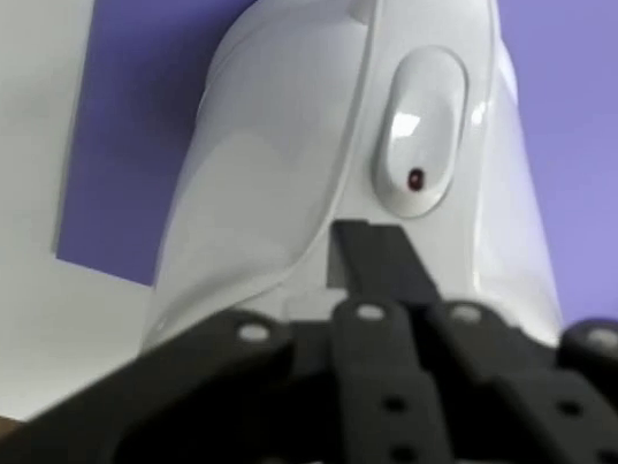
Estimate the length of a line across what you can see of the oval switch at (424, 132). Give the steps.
Physical size ≈ 1.8 cm
Opposite edges: (384, 122), (459, 141)
Apparent size = sqrt((459 - 384)^2 + (141 - 122)^2) = 77 px
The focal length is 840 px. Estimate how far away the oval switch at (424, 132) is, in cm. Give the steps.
Distance = focal length * physical size / apparent size = 840 * 1.8 / 77 = 19.6 cm
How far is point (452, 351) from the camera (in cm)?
11.8
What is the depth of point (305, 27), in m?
0.305
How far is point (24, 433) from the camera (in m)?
0.098
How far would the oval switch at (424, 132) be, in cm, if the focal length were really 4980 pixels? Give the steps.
Distance = focal length * physical size / apparent size = 4980 * 1.8 / 77 = 116.4 cm
